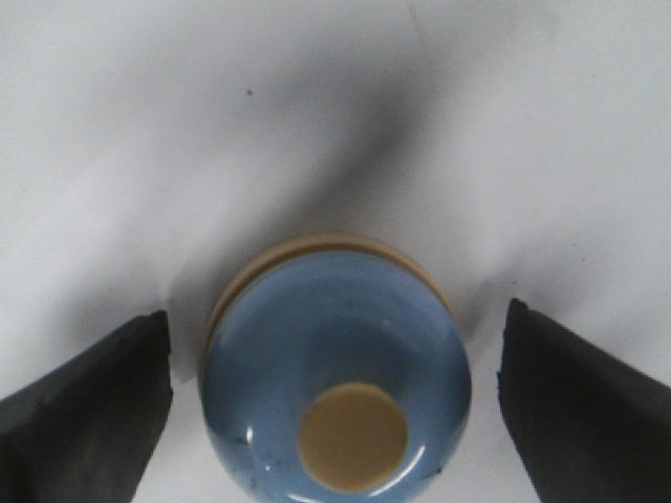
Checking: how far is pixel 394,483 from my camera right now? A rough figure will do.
Pixel 394,483 sits about 10 cm away.
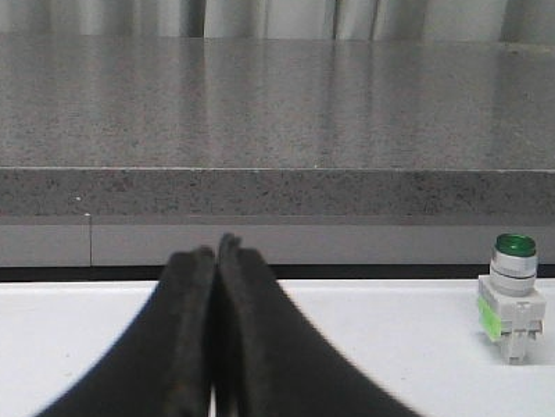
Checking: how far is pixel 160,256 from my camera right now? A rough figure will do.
Pixel 160,256 sits about 55 cm away.
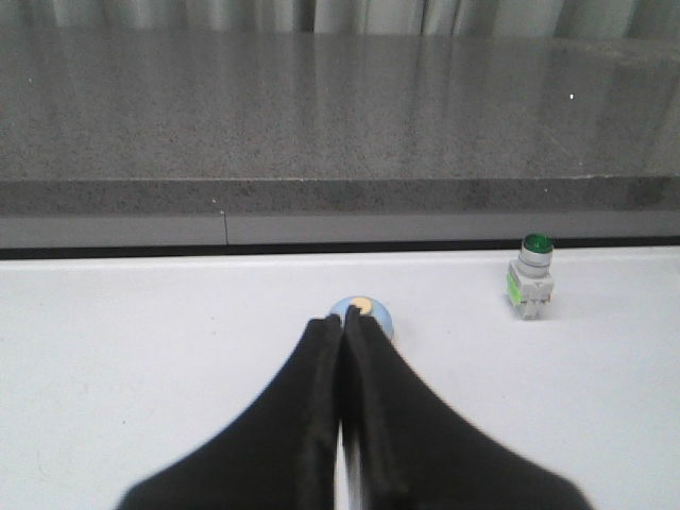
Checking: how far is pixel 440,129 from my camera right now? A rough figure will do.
Pixel 440,129 sits about 63 cm away.
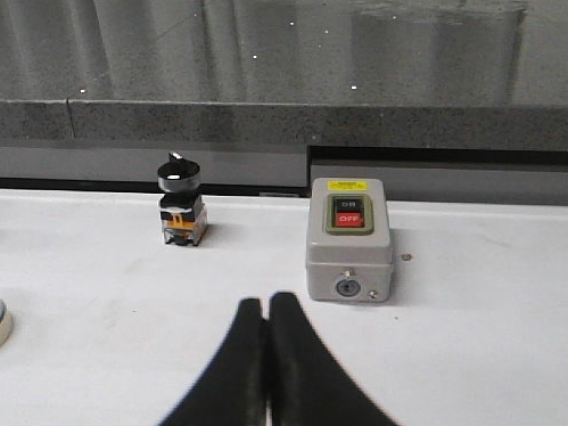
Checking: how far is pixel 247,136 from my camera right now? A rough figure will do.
Pixel 247,136 sits about 51 cm away.
